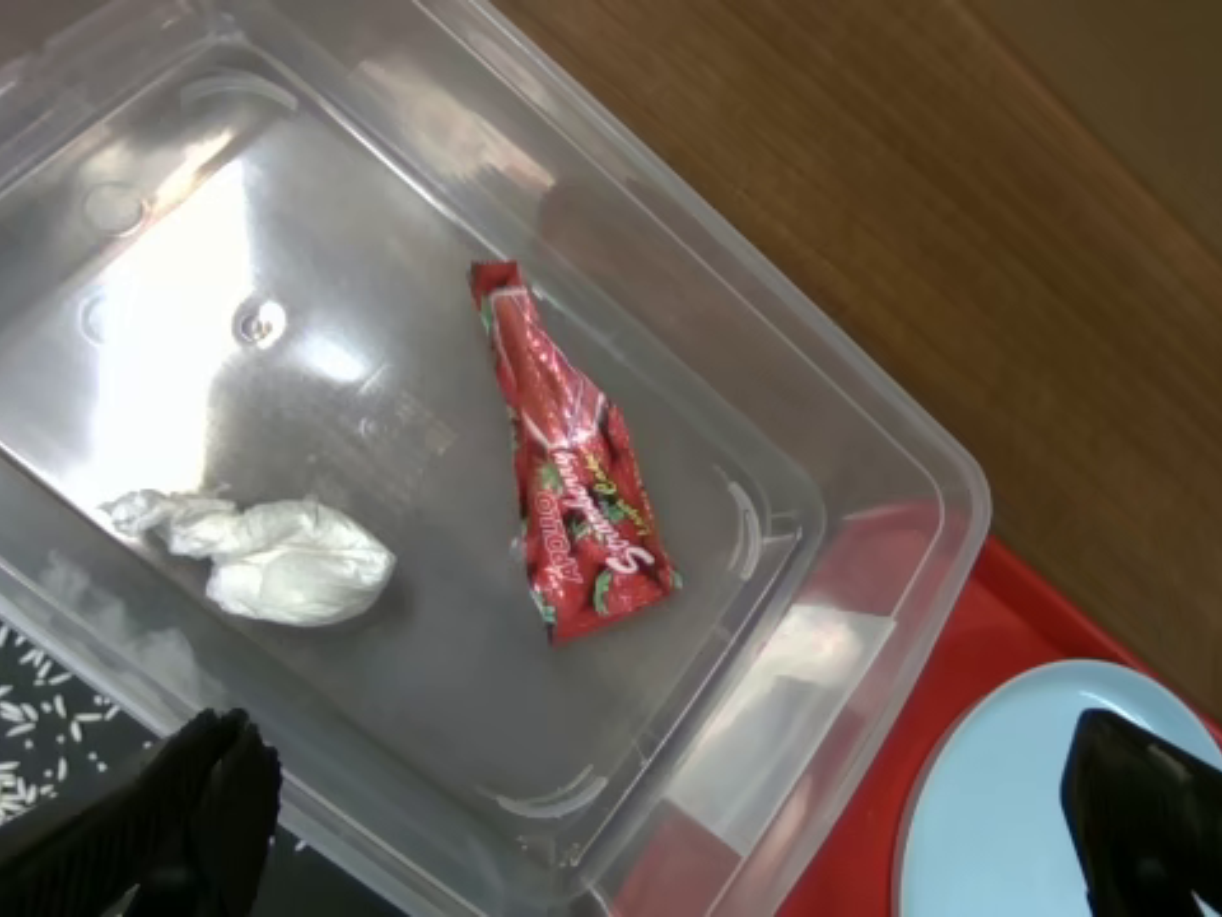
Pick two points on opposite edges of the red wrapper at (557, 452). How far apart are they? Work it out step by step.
Actual size ≈ 13.5 cm
Edge pixels: (490, 263), (618, 620)
Apparent size = √((618 - 490)² + (620 - 263)²) = 379 px
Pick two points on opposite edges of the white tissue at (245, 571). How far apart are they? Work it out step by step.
Actual size ≈ 3.2 cm
Edge pixels: (243, 614), (250, 507)
Apparent size = √((250 - 243)² + (614 - 507)²) = 107 px
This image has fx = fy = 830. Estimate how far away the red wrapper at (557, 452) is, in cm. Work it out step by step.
Depth = focal length × actual size / apparent size = 830 × 13.5 / 379 = 29.6 cm
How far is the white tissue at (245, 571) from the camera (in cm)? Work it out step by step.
Depth = focal length × actual size / apparent size = 830 × 3.2 / 107 = 24.8 cm
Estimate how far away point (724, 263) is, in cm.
24.2
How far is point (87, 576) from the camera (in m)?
0.239
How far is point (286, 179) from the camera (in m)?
0.296
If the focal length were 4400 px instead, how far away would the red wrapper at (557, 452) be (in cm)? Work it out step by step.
Depth = focal length × actual size / apparent size = 4400 × 13.5 / 379 = 156.7 cm
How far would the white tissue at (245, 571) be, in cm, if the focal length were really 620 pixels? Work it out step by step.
Depth = focal length × actual size / apparent size = 620 × 3.2 / 107 = 18.5 cm
